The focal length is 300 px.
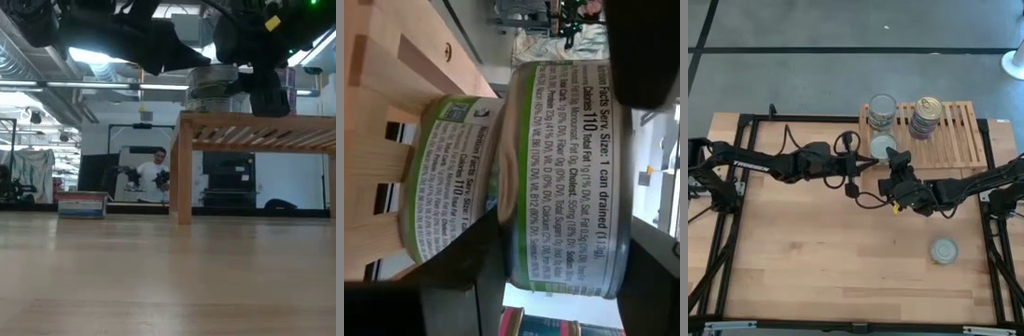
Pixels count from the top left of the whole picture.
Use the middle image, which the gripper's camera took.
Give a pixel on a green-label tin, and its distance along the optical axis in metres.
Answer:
[564,177], 0.078 metres

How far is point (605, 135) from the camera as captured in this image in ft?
0.26

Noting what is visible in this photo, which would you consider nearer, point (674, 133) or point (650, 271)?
point (650, 271)

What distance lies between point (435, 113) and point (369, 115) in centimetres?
3.3

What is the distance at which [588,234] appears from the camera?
0.253ft

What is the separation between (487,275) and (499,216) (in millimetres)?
20

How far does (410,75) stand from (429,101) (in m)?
0.02

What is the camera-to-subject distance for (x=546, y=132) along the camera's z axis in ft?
0.27

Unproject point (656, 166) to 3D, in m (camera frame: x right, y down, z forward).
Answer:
(1.771, -0.018, 3.685)

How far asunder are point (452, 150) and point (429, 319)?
0.08m

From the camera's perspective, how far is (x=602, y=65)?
0.280ft

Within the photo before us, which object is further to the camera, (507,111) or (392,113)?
(392,113)

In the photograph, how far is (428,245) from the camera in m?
0.11

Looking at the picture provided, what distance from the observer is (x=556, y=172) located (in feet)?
0.26

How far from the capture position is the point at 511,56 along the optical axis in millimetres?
4256

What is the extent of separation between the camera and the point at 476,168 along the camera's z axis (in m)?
0.11

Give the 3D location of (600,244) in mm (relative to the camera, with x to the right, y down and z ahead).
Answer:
(23, 20, 77)
